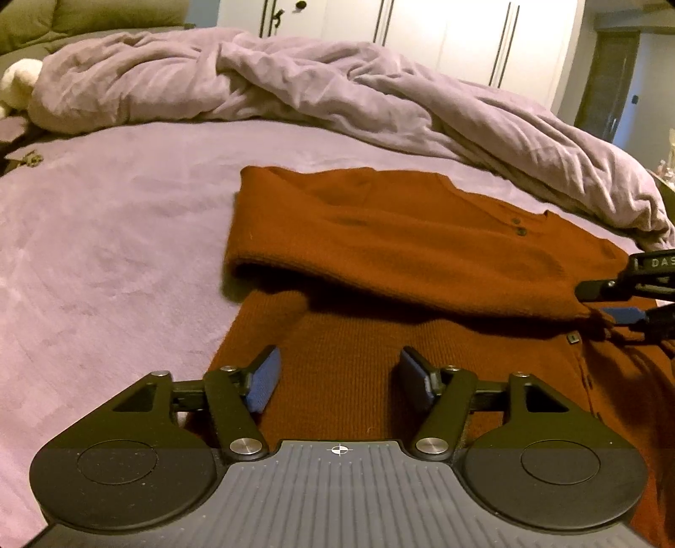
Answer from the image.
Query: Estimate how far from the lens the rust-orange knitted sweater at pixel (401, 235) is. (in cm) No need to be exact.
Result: 23 centimetres
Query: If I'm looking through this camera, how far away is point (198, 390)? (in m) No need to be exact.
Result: 0.09 metres
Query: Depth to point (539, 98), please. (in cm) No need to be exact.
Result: 157 centimetres
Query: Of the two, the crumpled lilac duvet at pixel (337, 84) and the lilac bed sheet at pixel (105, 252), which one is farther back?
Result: the crumpled lilac duvet
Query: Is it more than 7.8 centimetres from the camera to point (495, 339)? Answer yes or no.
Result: yes
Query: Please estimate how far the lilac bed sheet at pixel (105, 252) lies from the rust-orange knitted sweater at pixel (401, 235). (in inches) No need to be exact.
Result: 9 inches
